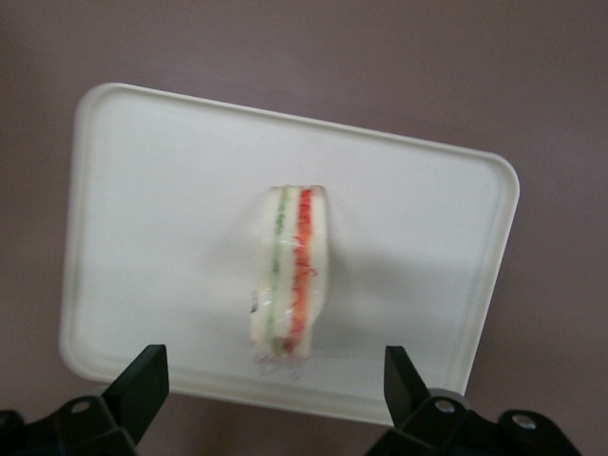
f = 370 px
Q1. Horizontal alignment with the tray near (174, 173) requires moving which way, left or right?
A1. left

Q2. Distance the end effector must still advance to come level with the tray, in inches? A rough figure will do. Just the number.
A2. 7

